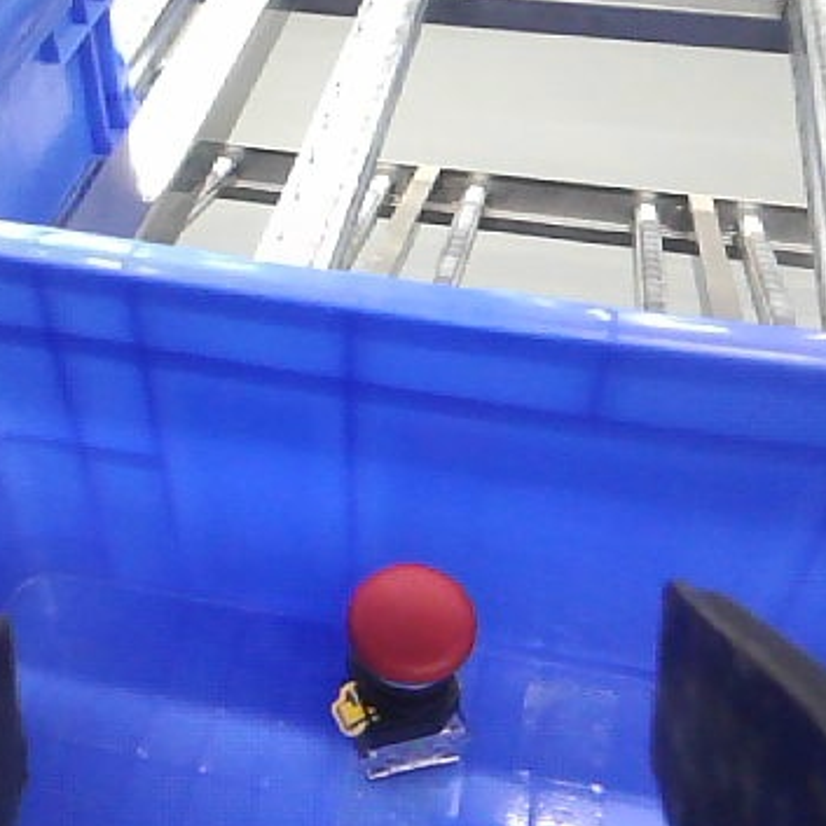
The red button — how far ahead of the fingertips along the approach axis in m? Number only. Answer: 0.187
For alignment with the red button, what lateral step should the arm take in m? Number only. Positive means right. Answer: 0.026
